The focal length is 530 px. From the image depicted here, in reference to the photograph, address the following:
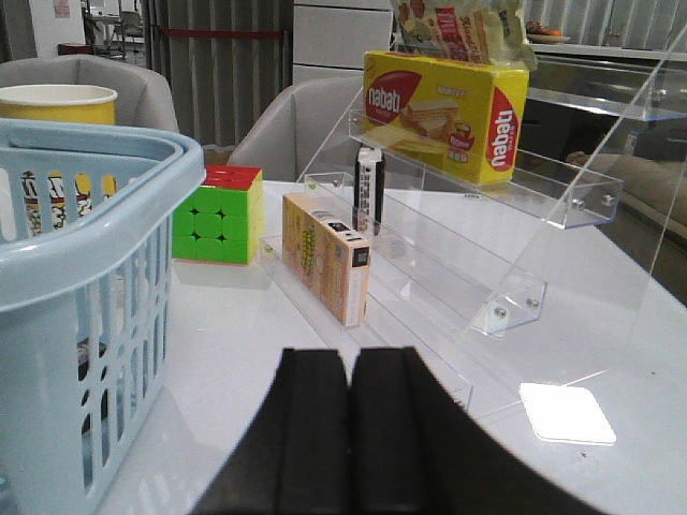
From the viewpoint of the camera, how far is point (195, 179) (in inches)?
12.60

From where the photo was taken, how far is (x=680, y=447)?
38.0 centimetres

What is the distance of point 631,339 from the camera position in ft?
1.678

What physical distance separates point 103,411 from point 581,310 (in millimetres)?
451

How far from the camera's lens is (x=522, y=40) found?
0.456m

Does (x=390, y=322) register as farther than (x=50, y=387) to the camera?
Yes

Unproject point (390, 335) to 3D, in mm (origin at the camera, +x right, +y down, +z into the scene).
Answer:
(46, 84, 489)

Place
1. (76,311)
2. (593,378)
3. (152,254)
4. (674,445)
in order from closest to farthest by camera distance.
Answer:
(76,311) < (152,254) < (674,445) < (593,378)

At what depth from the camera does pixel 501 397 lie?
16.52 inches

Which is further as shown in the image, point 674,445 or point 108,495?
point 674,445

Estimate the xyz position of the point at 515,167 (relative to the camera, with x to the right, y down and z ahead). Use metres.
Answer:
(0.148, -0.065, 0.448)

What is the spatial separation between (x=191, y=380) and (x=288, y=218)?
0.705ft

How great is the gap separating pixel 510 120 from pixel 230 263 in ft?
1.116

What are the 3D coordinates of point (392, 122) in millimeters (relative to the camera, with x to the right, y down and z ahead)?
(52, -122, 529)

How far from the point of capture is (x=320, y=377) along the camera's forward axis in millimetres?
100

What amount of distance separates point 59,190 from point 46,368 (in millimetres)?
197

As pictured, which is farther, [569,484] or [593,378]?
[593,378]

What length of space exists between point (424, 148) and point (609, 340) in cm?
25.3

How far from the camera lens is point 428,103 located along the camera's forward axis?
18.57 inches

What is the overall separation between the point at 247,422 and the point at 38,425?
0.549 feet

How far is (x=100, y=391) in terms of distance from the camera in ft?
0.894

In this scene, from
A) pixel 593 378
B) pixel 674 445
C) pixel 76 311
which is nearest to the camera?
pixel 76 311

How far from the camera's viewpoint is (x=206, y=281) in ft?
1.860
